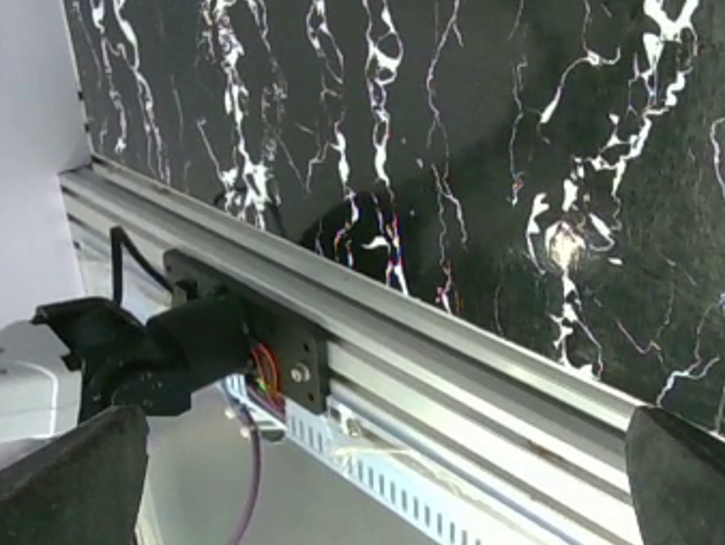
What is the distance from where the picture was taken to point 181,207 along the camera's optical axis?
66.2cm

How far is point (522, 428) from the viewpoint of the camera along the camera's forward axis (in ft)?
1.459

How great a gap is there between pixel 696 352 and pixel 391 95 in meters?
0.199

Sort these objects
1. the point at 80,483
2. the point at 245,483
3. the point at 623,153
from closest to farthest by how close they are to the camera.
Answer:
1. the point at 80,483
2. the point at 623,153
3. the point at 245,483

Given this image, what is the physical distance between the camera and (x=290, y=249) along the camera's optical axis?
0.561 metres

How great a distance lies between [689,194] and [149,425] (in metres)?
0.682

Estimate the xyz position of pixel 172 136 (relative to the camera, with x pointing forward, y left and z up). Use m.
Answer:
(0.633, 0.140, 0.100)

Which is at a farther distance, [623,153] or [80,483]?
[623,153]

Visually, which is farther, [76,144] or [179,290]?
[76,144]

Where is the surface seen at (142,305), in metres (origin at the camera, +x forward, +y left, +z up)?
(0.777, 0.201, -0.031)

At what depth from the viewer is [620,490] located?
40.3 centimetres

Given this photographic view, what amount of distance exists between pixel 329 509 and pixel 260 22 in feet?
1.166

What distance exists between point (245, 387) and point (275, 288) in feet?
0.411

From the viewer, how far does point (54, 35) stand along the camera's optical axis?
79.0cm

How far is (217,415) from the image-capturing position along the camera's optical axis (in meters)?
0.739

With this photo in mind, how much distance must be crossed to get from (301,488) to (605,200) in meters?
0.397

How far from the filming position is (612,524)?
41.4 cm

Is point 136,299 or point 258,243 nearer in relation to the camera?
point 258,243

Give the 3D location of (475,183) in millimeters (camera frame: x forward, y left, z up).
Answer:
(412, -55, 43)

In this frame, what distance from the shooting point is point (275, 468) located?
68.5 cm

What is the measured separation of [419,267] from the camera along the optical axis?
466mm

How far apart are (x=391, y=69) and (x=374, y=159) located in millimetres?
54

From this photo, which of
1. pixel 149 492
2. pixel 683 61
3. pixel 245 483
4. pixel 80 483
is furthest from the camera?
pixel 149 492
